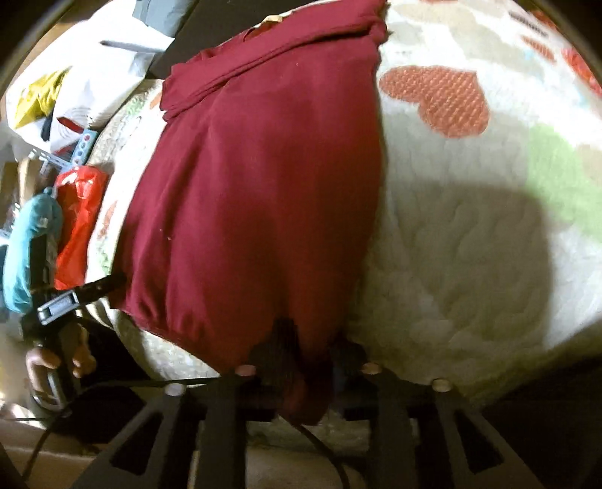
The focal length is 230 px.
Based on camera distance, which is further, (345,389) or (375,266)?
(375,266)

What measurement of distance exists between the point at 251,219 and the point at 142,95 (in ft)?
2.804

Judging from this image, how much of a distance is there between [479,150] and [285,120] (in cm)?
11.5

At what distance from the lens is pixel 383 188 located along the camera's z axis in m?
0.104

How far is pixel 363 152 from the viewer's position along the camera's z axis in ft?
0.344

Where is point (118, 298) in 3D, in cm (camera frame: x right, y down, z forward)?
(-22.4, 4.2, 21.6)

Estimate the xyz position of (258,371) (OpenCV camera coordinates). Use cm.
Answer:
(-1.5, 3.7, 7.3)

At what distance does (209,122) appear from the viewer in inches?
7.34

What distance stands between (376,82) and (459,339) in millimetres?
166

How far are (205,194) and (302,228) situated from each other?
93mm

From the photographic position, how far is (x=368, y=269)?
10.3 centimetres

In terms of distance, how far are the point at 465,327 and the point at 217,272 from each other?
0.449 feet

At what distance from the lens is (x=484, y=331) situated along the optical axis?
0.079 meters

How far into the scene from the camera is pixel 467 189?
87 mm

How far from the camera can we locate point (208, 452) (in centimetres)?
3.9

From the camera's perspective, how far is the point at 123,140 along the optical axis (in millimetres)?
409

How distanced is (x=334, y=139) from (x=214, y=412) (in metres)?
0.128

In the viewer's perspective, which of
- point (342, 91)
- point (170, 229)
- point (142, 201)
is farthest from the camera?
point (142, 201)

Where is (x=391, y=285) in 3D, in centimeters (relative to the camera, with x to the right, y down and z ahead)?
(4.1, 1.0, 10.2)

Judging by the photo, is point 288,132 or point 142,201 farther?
point 142,201

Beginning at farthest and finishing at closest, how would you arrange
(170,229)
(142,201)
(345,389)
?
(142,201)
(170,229)
(345,389)

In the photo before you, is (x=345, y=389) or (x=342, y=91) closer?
(x=345, y=389)

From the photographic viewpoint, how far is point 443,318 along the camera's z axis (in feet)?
0.296
